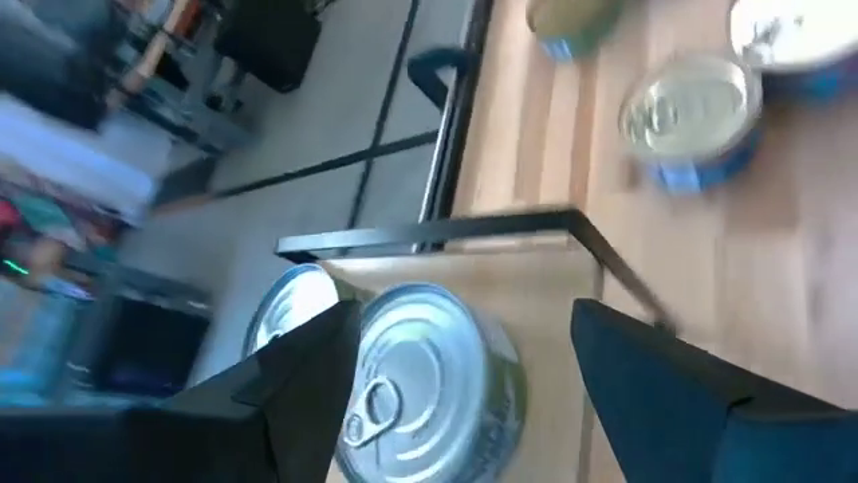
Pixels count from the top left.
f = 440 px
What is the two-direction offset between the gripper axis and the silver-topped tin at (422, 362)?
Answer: To center the silver-topped tin at (422, 362) on the tool axis, the gripper moves 0.014 m left and 0.047 m down.
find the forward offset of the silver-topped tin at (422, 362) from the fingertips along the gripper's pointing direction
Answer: The gripper's remaining advance to be level with the silver-topped tin at (422, 362) is 0.050 m.
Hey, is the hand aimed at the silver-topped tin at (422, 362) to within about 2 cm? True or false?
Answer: False
